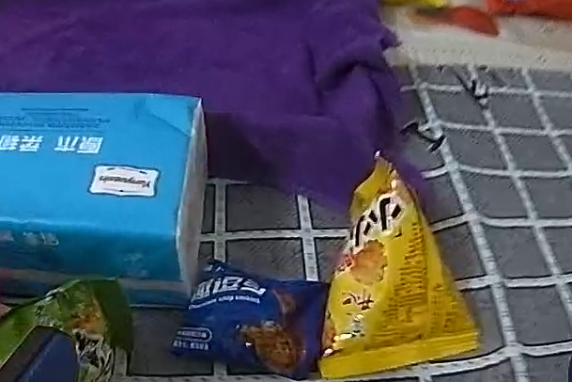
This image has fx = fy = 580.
Question: To grasp the dark blue packet seen at x=252, y=318, what opening width is needed (millimeters)?
Answer: roughly 57 mm

Question: Camera-to-green packet seen at x=94, y=319 range (millimeters)?
Answer: roughly 184 mm

Question: What's the distance to the tissue box from the camera position (millimeters)?
Answer: roughly 214 mm

Question: The yellow packet seen at x=387, y=280 to the tissue box seen at x=40, y=186, how far (millimeters)?
Answer: roughly 144 mm

